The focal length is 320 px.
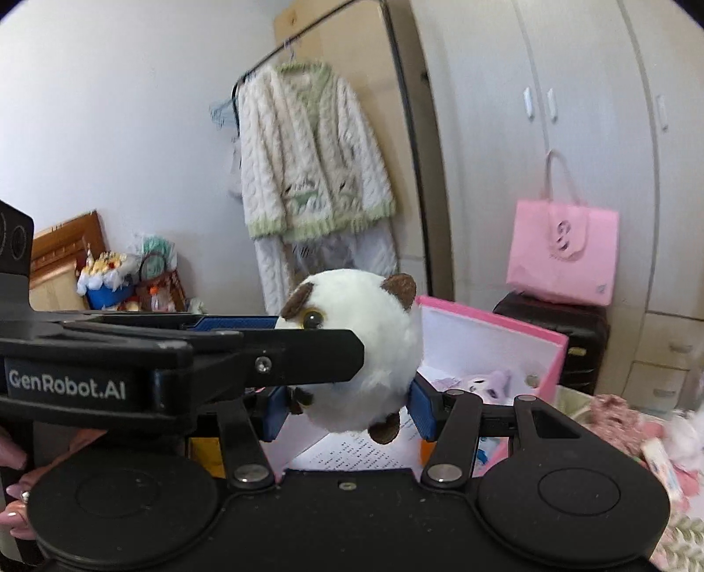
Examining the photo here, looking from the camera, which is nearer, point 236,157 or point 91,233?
point 91,233

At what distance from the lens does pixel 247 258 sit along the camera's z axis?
5.365 feet

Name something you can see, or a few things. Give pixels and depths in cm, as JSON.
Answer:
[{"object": "pink box", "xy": [492, 334], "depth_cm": 36.2}, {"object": "knitted cardigan", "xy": [304, 154], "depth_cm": 100.3}, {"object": "purple plush", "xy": [489, 380], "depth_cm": 33.9}]

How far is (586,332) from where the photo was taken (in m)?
0.69

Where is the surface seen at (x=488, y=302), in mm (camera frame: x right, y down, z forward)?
(497, -11, 1092)

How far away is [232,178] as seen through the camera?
1461 mm

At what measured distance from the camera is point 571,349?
0.72 metres

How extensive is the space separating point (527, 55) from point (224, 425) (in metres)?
1.10

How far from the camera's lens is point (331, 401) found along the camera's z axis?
119mm

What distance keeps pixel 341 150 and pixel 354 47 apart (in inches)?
20.35

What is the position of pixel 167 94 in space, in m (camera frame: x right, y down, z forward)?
(-0.861, -1.004, 1.145)

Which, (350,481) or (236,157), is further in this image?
(236,157)

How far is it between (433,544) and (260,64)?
1.52 metres

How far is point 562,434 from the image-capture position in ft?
0.23

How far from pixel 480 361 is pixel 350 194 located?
0.92 metres

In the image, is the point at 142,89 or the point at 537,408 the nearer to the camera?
the point at 537,408

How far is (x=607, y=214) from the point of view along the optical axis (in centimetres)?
64.5

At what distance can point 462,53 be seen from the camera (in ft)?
2.49
